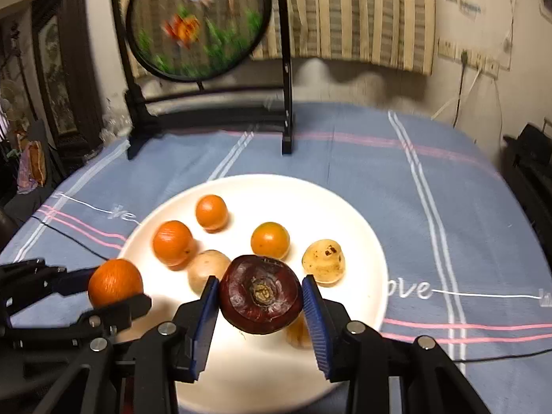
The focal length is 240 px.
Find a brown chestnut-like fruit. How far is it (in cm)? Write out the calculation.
Location: (260, 291)
Edge pixels: (219, 294), (302, 294)
Apparent size = 302 - 219 = 83 px
Actual size ≈ 3.9 cm
Distance from the camera = focal length × actual size / apparent size = 240 × 3.9 / 83 = 11.3 cm
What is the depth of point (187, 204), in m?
0.28
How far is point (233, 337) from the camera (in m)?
0.19
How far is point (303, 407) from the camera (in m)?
0.14
